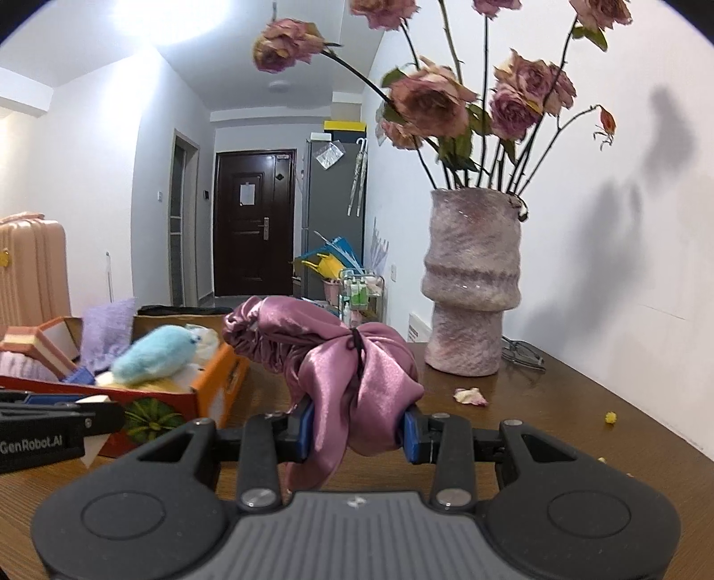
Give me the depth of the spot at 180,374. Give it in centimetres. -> 25.4
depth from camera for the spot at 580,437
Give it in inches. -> 10.5
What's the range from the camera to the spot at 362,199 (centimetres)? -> 280.6
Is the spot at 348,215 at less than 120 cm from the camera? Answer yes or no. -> no
